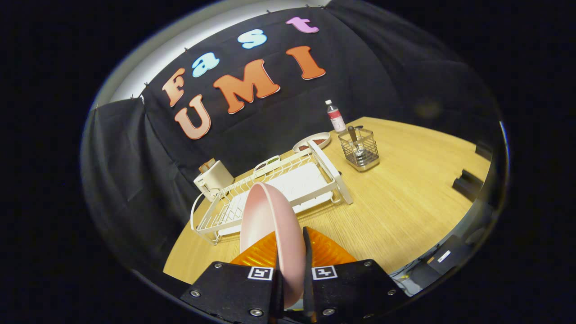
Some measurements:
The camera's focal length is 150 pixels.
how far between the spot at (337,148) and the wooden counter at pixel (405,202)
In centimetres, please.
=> 43.8 cm
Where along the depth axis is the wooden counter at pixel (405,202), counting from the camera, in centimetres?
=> 20.4 cm
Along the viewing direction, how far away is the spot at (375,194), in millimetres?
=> 270 mm
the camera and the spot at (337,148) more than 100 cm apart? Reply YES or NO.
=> NO
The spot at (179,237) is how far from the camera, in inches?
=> 17.1 in
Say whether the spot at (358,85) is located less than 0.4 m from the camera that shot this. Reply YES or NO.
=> NO
